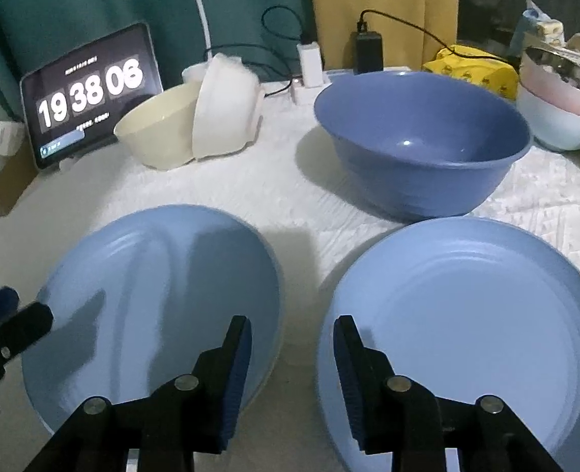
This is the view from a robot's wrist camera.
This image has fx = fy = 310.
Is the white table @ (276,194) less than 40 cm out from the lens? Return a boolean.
True
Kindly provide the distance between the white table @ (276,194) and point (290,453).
20.4 cm.
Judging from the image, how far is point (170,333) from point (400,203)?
16.6 cm.
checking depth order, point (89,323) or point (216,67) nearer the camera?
Point (89,323).
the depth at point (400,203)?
18.7 cm.
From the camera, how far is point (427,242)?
18.7 cm.
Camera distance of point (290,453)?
13.3 cm.
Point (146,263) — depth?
22.2 cm.
